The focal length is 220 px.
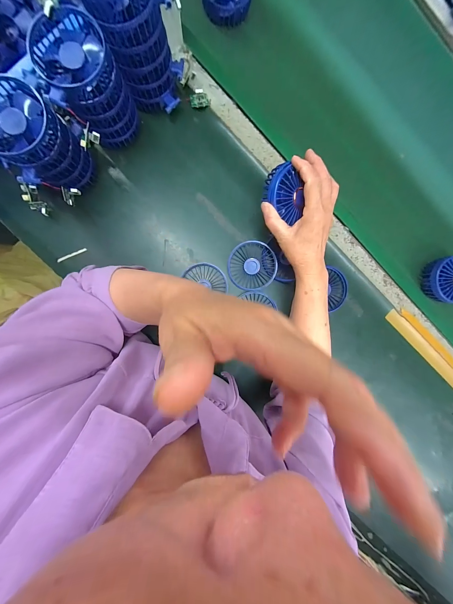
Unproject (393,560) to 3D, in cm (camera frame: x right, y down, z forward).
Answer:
(34.0, 52.9, 44.9)

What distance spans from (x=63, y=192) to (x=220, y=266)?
0.852 feet

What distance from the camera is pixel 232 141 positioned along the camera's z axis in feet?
1.285

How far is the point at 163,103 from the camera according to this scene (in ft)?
1.208

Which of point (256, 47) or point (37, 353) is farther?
point (256, 47)

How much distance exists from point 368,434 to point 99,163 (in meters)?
0.503

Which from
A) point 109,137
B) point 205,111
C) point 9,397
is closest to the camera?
point 9,397

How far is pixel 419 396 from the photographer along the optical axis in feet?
1.442

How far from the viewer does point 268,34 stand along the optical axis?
40.9cm

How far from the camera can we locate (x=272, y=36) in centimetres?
41.0

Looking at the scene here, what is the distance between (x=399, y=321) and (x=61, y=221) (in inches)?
25.33

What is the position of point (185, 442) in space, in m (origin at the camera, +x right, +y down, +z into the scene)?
(-0.039, 0.134, 0.209)

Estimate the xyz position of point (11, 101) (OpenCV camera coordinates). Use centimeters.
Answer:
(-26.7, -24.9, 27.2)

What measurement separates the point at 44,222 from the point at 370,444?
50.5 centimetres

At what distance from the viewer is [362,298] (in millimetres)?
425

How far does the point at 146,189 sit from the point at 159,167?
0.046 metres

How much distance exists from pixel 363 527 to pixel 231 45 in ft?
3.189

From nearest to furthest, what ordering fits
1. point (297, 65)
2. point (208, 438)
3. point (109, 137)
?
point (208, 438), point (109, 137), point (297, 65)

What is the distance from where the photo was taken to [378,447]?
0.071m

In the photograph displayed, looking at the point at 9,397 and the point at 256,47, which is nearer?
the point at 9,397

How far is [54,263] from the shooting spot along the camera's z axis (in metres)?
0.389

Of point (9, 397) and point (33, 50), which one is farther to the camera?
point (33, 50)

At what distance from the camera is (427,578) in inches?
18.01
